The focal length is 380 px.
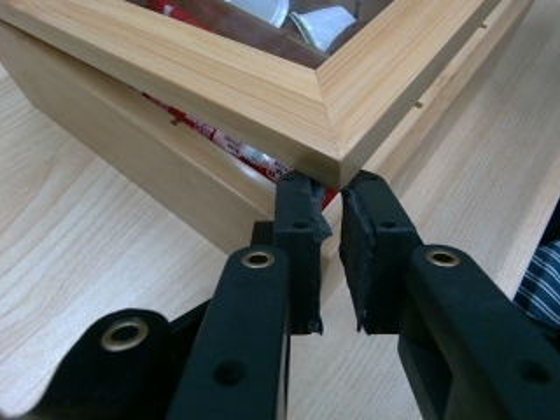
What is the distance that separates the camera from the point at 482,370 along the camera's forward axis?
0.162ft

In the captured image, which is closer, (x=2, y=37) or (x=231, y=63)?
(x=231, y=63)

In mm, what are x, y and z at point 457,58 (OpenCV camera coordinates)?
(81, -69, 168)

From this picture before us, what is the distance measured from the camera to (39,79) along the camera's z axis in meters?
0.20

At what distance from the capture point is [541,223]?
209mm

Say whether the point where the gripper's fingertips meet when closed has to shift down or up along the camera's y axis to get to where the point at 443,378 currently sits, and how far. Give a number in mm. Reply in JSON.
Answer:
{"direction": "down", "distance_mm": 29}

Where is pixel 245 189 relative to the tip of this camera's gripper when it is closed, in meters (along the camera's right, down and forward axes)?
(-0.027, -0.009, 0.013)

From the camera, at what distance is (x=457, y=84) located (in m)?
0.17

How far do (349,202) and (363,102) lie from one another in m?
0.03

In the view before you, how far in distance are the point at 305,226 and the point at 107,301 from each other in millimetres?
145

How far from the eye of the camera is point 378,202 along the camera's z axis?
9.1 cm

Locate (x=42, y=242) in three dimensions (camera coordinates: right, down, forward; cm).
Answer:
(-12.4, 1.7, 20.5)

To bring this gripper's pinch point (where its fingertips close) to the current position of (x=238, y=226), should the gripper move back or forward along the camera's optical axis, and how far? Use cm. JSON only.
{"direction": "forward", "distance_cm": 4.3}

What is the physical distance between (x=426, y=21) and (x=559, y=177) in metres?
0.16

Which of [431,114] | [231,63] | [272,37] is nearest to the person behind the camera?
[231,63]

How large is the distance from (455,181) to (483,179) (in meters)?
0.02

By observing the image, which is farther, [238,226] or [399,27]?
[238,226]

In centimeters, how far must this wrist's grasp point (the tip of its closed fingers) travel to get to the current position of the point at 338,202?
0.8

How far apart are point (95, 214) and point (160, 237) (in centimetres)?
4.0

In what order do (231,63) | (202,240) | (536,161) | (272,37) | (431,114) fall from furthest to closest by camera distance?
(536,161) > (202,240) > (272,37) > (431,114) > (231,63)

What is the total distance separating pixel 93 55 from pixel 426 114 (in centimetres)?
12.9

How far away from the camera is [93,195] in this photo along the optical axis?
22.0cm

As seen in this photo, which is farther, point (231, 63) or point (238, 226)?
point (238, 226)

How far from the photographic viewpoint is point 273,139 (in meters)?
0.10

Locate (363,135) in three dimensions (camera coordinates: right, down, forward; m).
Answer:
(0.022, -0.020, 0.100)

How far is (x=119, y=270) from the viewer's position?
0.646ft

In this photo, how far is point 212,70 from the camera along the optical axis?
11.5cm
